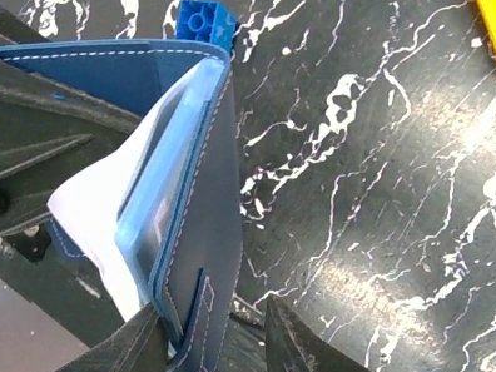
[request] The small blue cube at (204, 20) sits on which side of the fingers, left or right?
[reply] left
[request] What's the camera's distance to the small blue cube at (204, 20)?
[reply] about 14.6 in
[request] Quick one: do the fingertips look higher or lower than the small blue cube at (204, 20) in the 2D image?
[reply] lower
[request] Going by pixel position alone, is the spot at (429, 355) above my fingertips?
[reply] no
